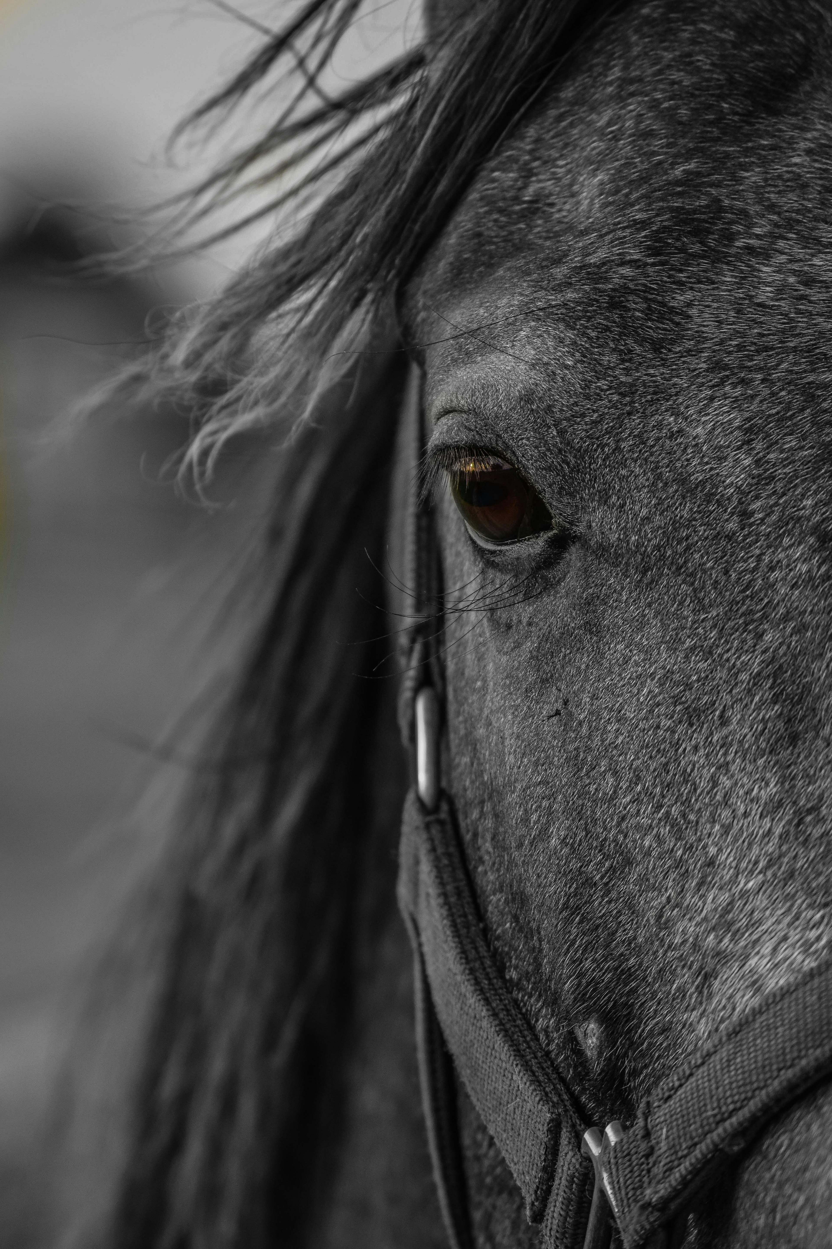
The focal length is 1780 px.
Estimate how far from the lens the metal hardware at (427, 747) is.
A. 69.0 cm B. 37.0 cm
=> A
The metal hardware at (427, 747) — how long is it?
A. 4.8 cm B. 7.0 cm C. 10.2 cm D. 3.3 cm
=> A
